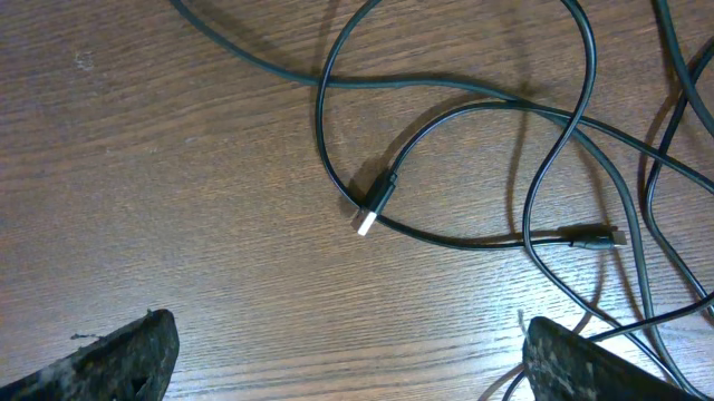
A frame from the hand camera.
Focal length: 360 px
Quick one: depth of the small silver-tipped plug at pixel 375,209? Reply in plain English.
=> It's about 0.187 m away.
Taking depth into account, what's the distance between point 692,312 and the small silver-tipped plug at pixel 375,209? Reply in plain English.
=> Around 0.180 m, point to point.
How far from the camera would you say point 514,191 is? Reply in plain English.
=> Estimated at 0.189 m.
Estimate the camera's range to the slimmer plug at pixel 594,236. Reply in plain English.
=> Maybe 0.189 m.
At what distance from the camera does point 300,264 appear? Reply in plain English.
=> I'd estimate 0.204 m.
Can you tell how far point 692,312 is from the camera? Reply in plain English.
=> Around 0.193 m.
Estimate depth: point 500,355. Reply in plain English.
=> 0.209 m or so.
